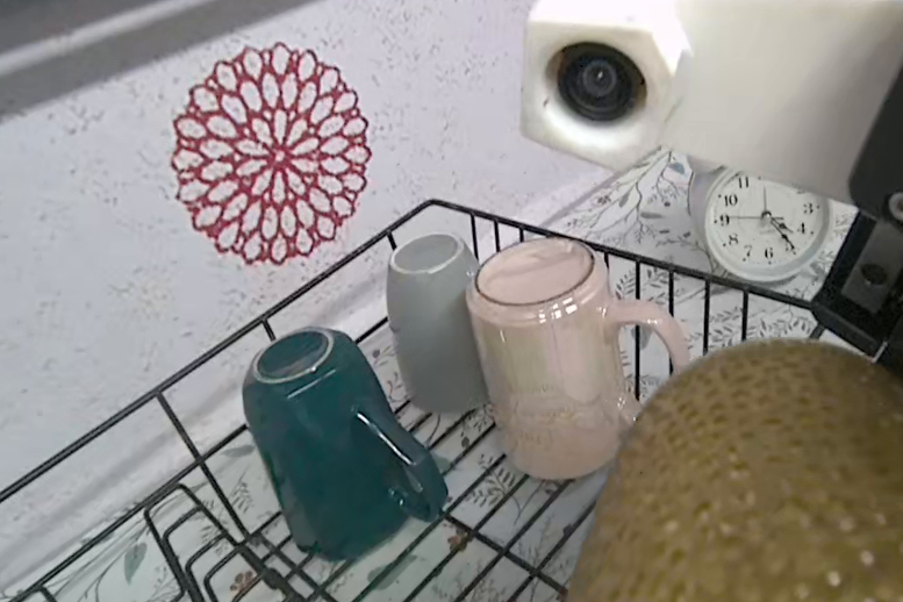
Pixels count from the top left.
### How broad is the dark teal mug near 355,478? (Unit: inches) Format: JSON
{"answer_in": 2.9}

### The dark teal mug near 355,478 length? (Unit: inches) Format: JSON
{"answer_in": 4.9}

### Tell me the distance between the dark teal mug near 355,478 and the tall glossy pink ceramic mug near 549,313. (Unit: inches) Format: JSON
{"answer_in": 5.5}

